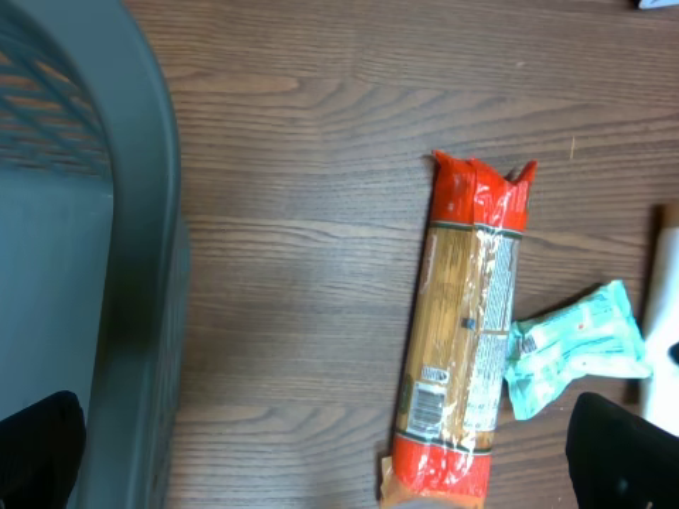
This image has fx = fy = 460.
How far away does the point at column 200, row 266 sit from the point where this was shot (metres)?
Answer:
0.386 meters
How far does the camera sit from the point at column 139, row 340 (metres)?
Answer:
0.130 meters
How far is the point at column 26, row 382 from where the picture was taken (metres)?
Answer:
0.351 meters
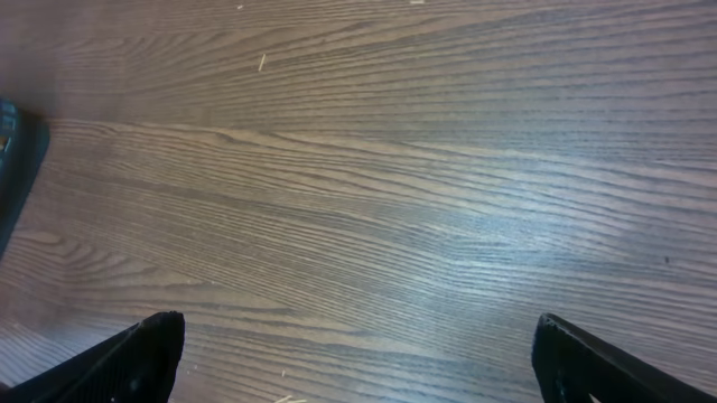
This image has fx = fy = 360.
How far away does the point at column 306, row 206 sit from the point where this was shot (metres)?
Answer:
0.344 meters
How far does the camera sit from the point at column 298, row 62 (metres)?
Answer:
0.381 meters
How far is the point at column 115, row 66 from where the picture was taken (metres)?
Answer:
0.502 meters
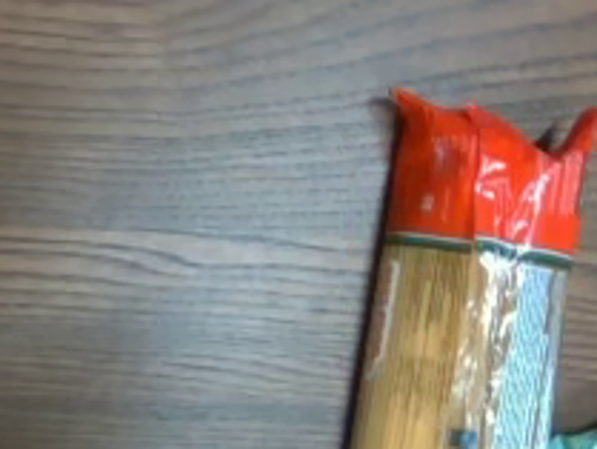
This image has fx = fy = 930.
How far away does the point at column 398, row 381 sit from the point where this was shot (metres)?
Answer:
0.390 meters
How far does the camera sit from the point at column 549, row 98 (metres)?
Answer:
0.439 meters
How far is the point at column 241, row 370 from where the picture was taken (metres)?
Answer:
0.399 meters
